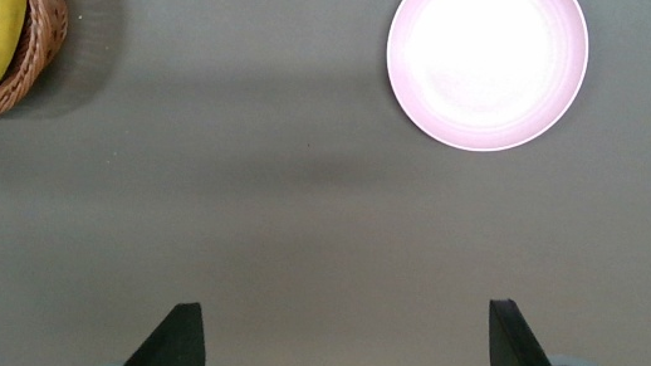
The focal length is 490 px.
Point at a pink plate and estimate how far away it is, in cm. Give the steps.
Position in the image: (489, 42)
Opposite edges: (387, 50), (587, 50)
Apparent span = 587 − 387 = 200 px
True span ≈ 19.8 cm
Distance = focal length × true span ÷ apparent span = 490 × 19.8 ÷ 200 = 48.5 cm
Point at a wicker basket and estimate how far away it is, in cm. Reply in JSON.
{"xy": [44, 24], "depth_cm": 47.0}
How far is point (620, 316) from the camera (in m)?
0.555
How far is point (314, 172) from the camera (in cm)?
54.9
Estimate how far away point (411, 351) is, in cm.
58.9
